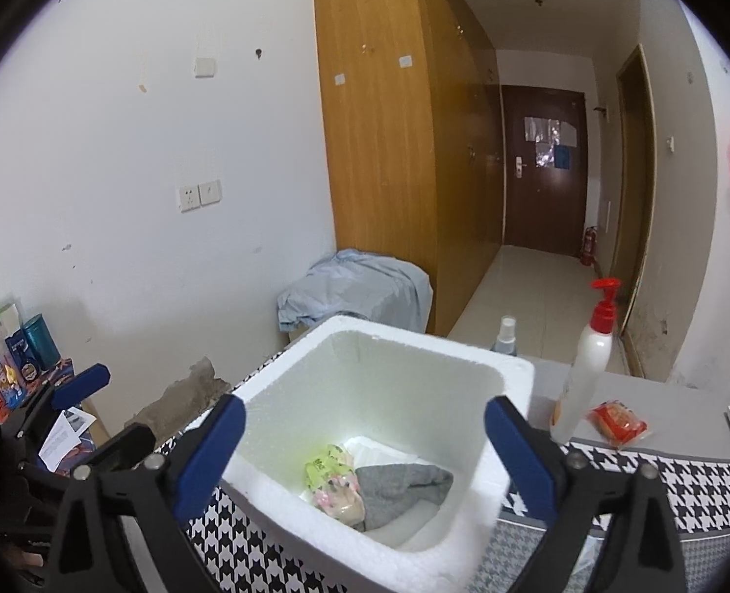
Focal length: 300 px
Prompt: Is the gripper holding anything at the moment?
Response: It doesn't appear to be holding anything.

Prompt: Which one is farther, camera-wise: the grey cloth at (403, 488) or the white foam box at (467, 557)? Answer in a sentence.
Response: Out of the grey cloth at (403, 488) and the white foam box at (467, 557), the one further from the camera is the grey cloth.

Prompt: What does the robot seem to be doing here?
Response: It seems to be packing things into a container or taking them out.

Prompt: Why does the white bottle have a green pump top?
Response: The pump top is red, not green.

